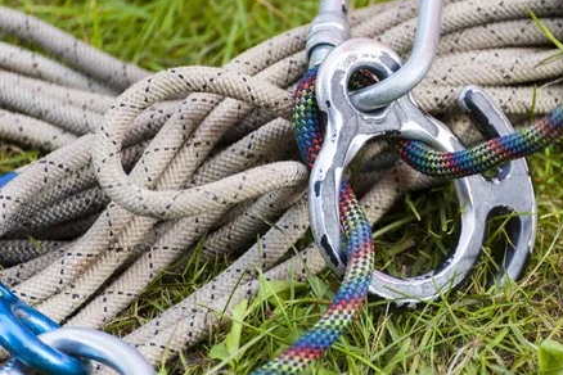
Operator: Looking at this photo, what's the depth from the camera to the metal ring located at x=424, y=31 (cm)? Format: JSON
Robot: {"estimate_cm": 78.4}
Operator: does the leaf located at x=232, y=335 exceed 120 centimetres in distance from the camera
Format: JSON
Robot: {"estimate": false}
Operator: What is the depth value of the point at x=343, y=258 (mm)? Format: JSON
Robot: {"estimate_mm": 739}
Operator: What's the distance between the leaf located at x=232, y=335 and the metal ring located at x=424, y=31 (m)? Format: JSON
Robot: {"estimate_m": 0.193}
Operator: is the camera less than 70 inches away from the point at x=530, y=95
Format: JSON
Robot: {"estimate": true}
